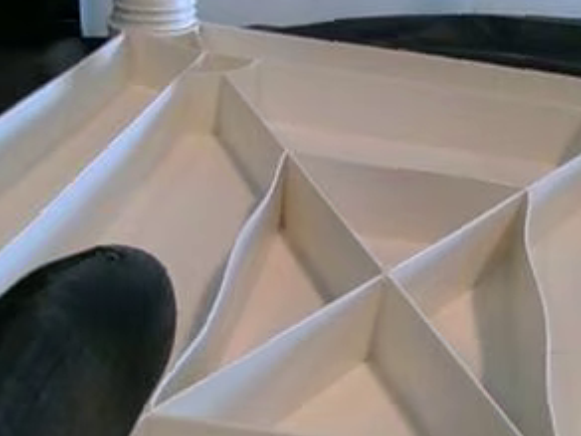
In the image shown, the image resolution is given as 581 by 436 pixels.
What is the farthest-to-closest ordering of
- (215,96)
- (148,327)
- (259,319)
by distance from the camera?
(215,96) > (259,319) > (148,327)

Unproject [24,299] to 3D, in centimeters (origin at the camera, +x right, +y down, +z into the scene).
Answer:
(-2.5, 0.8, 7.7)

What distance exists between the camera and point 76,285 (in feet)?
0.27

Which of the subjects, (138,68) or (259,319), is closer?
(259,319)

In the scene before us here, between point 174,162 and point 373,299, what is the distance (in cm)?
16.2

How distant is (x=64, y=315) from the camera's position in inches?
3.01

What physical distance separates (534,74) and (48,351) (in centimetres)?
38.0

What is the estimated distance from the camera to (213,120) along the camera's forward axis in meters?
0.40

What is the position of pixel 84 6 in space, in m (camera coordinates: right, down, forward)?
(-0.160, -0.166, 0.648)

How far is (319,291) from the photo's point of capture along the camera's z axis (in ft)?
0.92

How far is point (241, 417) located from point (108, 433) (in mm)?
127

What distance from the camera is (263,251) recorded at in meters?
0.29

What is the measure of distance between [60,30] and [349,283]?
18.25 inches

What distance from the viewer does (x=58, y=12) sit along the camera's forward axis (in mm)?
642

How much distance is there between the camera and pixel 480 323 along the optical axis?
0.28 metres

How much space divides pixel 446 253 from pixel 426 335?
0.05 m

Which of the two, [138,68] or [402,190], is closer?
[402,190]

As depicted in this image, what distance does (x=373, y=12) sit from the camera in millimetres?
709

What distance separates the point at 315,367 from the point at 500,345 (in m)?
0.07

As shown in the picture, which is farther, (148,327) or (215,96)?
(215,96)

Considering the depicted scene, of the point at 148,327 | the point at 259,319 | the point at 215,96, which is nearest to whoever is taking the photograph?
the point at 148,327

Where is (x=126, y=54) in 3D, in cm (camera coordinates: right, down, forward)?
(-8.7, -8.8, 44.3)

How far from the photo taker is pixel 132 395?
9.3cm
